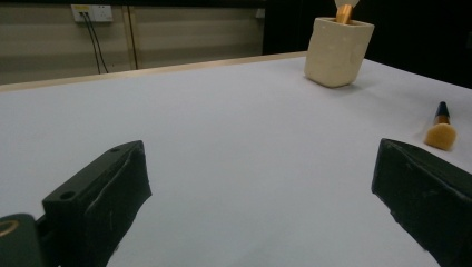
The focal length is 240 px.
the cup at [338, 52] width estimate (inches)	4
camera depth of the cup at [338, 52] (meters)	0.41
